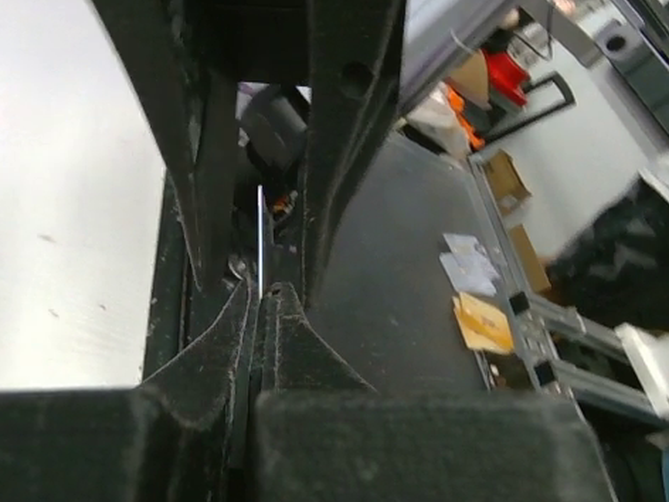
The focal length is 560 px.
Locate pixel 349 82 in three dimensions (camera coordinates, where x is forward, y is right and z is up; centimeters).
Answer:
(13.7, 0.4, 4.2)

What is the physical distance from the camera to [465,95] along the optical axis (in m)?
1.018

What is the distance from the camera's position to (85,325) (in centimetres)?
38.4

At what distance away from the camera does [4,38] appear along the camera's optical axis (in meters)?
0.475

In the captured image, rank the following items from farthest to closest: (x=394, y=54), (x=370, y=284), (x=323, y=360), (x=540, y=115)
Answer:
1. (x=540, y=115)
2. (x=370, y=284)
3. (x=394, y=54)
4. (x=323, y=360)

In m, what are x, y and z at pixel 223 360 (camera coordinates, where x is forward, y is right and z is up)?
(0.090, -0.018, -0.018)

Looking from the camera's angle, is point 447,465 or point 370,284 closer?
point 447,465

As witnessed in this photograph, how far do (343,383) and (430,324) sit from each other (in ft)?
1.983

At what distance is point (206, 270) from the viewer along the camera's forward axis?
0.180 meters

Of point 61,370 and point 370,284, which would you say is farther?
point 370,284

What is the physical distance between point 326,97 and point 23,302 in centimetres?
31.4

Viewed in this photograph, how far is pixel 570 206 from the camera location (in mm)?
2455

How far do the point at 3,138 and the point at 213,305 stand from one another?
0.711 ft

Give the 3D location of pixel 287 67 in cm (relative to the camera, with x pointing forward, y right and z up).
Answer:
(17.5, -1.5, 5.9)

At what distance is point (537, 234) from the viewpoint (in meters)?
2.533

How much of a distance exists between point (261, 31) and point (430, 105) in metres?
0.765

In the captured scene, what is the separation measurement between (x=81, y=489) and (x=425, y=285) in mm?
695

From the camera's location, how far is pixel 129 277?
16.94 inches

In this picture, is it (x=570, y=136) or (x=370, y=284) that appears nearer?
(x=370, y=284)

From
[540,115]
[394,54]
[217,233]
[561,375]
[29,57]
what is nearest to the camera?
[394,54]

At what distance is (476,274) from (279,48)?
675 mm

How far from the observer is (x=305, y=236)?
165mm

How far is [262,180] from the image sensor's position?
51.2 centimetres
